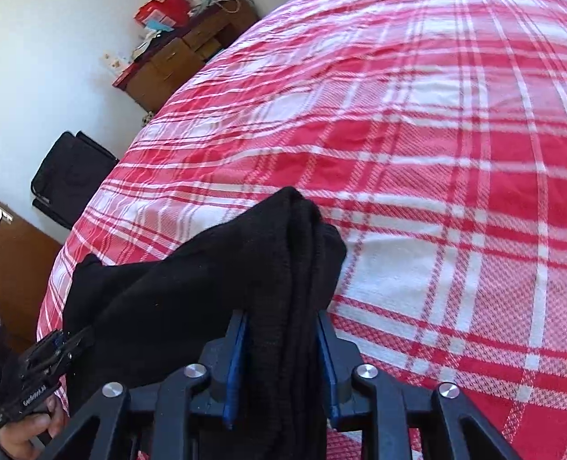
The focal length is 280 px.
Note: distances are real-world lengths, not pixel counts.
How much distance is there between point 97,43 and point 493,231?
2.510 metres

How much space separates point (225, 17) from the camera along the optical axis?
1.641m

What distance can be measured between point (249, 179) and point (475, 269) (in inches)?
7.14

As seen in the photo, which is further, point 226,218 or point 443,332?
point 226,218

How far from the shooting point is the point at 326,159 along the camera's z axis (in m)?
0.196

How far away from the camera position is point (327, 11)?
0.471 meters

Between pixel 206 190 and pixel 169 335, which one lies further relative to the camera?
pixel 206 190

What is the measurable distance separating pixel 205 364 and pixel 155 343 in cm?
11.4

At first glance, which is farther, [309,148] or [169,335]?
[309,148]

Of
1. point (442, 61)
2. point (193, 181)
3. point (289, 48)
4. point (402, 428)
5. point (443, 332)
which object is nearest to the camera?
point (402, 428)

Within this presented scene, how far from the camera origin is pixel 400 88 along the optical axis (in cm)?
20.0

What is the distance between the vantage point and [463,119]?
0.495ft

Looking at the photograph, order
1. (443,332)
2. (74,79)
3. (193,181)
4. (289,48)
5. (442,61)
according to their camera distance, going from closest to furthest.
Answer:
(443,332), (442,61), (193,181), (289,48), (74,79)

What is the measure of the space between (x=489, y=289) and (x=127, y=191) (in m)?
0.451

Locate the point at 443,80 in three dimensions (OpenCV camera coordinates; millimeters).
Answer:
(134, -128, 180)

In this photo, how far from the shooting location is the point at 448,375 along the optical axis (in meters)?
0.090

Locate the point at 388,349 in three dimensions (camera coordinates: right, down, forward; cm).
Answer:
(4.8, 5.3, 11.1)

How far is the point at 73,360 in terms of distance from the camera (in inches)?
7.07

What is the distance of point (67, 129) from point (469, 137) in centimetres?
226.4

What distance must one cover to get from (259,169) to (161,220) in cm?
12.3

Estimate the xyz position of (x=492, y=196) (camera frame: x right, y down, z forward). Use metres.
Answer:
(0.112, -0.019, 0.117)

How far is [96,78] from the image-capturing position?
4.994ft

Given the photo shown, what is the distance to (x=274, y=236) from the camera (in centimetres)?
13.2
